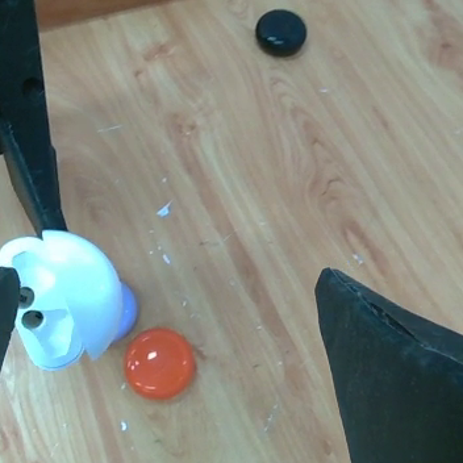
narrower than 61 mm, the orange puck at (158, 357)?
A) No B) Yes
B

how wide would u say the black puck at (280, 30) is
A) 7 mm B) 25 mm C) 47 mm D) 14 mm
C

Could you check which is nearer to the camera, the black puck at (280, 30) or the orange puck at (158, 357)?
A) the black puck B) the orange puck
B

